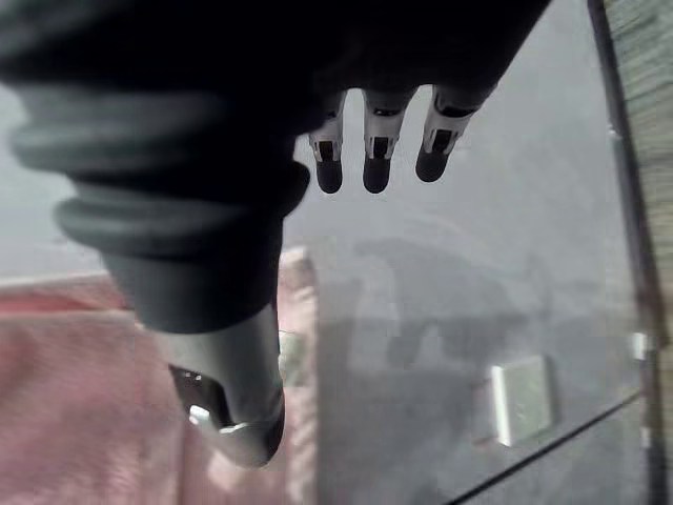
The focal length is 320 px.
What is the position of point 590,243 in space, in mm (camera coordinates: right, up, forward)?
(372, 28, 451)

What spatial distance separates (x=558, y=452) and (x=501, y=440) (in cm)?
8.8

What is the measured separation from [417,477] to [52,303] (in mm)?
303

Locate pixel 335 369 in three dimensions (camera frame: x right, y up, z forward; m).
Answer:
(0.006, -0.088, 0.262)

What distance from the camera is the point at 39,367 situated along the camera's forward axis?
183 mm

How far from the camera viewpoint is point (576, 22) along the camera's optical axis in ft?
1.948

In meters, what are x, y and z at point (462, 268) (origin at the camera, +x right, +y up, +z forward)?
(0.144, -0.006, 0.343)

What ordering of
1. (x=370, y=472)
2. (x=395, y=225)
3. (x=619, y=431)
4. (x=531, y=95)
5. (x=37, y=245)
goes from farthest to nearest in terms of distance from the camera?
(x=531, y=95) > (x=619, y=431) > (x=395, y=225) > (x=370, y=472) > (x=37, y=245)

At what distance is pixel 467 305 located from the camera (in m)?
0.336

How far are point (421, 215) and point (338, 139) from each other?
210mm

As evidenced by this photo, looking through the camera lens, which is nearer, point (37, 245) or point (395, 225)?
point (37, 245)

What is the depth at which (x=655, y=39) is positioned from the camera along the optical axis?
1.710 feet

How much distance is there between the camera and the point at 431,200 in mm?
346

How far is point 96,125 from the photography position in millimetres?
46

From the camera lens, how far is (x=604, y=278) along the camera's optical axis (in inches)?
17.64

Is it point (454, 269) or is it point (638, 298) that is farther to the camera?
point (638, 298)

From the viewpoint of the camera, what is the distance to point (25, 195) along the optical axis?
0.662 ft

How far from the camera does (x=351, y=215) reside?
0.986ft

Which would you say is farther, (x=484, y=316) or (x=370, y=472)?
(x=484, y=316)

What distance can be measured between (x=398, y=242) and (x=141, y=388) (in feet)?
0.792

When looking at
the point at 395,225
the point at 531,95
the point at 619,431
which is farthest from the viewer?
the point at 531,95

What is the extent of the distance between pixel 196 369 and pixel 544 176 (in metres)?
0.514

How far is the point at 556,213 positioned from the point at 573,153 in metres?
0.129
